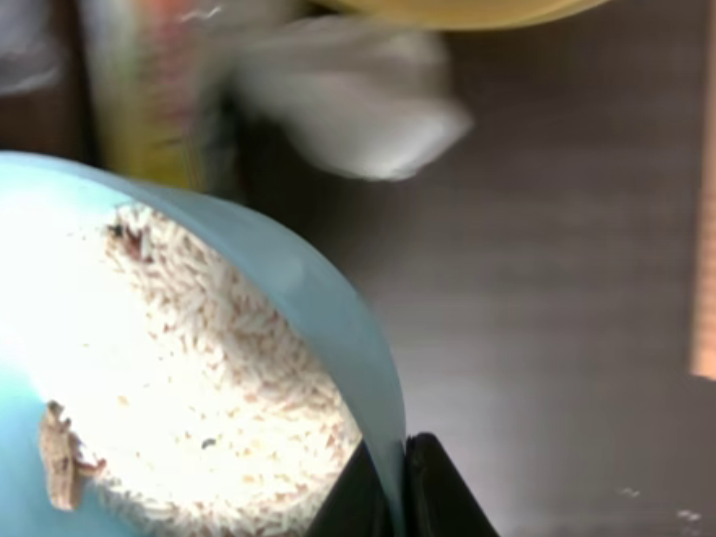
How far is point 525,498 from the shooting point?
0.699 ft

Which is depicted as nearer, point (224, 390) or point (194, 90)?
point (224, 390)

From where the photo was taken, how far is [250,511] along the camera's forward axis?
12.1cm

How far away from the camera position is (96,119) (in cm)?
18.9

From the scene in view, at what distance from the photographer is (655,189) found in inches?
7.27

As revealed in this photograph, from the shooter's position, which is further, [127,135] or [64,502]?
[127,135]

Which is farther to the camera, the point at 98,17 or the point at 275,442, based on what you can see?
the point at 98,17

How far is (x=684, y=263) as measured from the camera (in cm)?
18.9

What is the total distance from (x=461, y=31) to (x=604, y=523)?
8.02 inches

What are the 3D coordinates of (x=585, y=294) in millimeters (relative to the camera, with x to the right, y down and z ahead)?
(86, 10, 194)

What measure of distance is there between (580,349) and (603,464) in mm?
52

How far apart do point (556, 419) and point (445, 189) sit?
0.10 metres

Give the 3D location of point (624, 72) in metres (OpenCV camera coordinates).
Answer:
(0.093, -0.068, 0.177)

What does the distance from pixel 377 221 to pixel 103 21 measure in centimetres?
11.3

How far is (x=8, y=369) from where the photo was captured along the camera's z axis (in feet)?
0.41

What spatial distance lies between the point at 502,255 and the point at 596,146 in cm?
5.1

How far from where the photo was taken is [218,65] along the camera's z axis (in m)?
0.18

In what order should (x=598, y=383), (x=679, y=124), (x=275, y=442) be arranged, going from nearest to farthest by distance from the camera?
(x=275, y=442) < (x=679, y=124) < (x=598, y=383)

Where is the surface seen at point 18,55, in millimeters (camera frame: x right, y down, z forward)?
(-112, -71, 182)

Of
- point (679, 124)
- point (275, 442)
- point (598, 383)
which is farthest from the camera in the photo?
point (598, 383)

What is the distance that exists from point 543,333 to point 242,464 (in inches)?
4.97

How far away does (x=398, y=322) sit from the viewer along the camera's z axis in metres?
0.20

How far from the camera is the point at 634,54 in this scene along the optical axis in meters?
0.18
